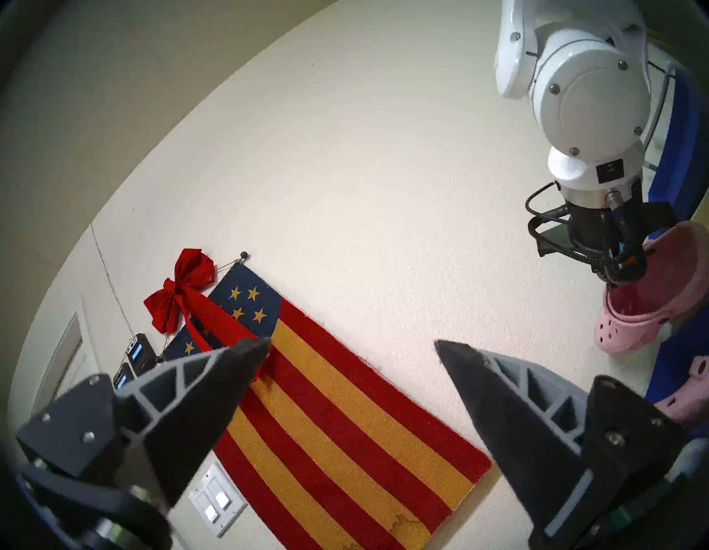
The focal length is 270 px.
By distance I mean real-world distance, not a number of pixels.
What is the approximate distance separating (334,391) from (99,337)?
95.2 cm

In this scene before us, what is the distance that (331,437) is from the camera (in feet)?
1.487

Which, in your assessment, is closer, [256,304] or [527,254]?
[527,254]

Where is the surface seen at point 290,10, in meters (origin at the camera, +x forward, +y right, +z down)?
(1.480, -0.415, -1.741)

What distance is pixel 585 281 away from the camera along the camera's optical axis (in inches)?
17.06

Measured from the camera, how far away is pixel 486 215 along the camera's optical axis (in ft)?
1.840

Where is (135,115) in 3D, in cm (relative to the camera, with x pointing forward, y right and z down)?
(127.5, -124.2, -90.4)

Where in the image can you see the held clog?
(651, 303)

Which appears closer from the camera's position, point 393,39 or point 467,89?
point 467,89

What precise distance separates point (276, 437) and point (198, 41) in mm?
1977

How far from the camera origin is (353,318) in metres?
0.554

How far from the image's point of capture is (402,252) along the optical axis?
58.7cm

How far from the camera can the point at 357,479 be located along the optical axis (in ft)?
1.348

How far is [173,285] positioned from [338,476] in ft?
2.132

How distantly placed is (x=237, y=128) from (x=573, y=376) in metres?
1.434

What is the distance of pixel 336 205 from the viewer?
71.6 cm

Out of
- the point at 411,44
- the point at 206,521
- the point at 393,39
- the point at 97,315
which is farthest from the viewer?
the point at 393,39

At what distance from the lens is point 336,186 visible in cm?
74.9
